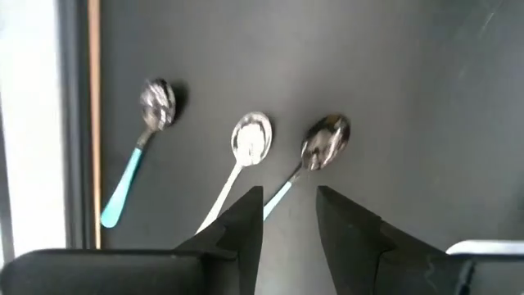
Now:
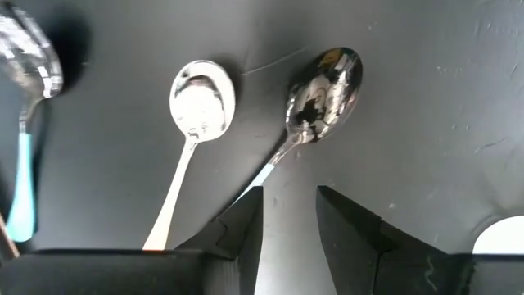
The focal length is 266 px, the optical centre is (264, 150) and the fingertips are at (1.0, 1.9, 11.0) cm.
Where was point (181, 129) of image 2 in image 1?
[235, 155]
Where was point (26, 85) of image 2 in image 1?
[150, 122]
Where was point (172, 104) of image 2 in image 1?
[233, 138]
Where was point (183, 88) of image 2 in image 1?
[241, 129]
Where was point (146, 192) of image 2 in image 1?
[202, 197]
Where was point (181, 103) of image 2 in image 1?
[240, 137]
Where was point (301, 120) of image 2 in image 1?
[310, 156]
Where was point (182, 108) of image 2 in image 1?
[240, 141]
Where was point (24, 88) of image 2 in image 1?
[148, 123]
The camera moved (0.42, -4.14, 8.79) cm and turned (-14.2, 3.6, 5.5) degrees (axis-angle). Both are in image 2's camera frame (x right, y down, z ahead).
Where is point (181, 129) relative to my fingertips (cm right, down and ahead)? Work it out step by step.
Match in image 1: (235, 155)
Lens distortion: small
Corrected for the turn = (235, 155) rotated by (14.2, -3.6, -5.5) degrees = (214, 92)
Disparity in y = 92 - 129 = -37 px
Pixels from centre = 92 - 150 = -58 px
Depth = (focal length * move down - pixels from centre * move ahead) / disparity = (266 * (-4.14) - (-58) * 8.79) / (-37) = (-1101.24 - (-509.82)) / (-37) = -591.42 / (-37) = 16.0 cm
Right of the camera = (x - centre x) * depth / focal length = (181 - 264) * 16.0 / 266 = -5.0 cm
Down from the camera = (y - centre y) * depth / focal length = (129 - 150) * 16.0 / 266 = -1.3 cm
Offset = (right, down, depth) - fingertips = (-5.0, -1.3, 16.0) - (1.0, 1.9, 11.0) = (-6.0, -3.2, 5.0) cm
Is that point where the fingertips would close? no
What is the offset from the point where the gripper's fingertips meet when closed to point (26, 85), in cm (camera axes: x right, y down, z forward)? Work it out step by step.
Match in image 1: (150, 122)
Lens distortion: small
Corrected for the turn = (150, 122) rotated by (14.2, -3.6, -5.5) degrees = (117, 63)
Disparity in x = 117 - 26 = 91 px
Pixels from centre = 117 - 264 = -147 px
Depth = (focal length * move right - pixels from centre * move ahead) / disparity = (266 * 0.42 - (-147) * 8.79) / 91 = (111.72 - (-1292.13)) / 91 = 1403.85 / 91 = 15.4 cm
Right of the camera: about -14.0 cm
Down from the camera: about -3.8 cm
Offset = (right, down, depth) - fingertips = (-14.0, -3.8, 15.4) - (1.0, 1.9, 11.0) = (-15.0, -5.7, 4.4) cm
Is that point where the fingertips would close? no
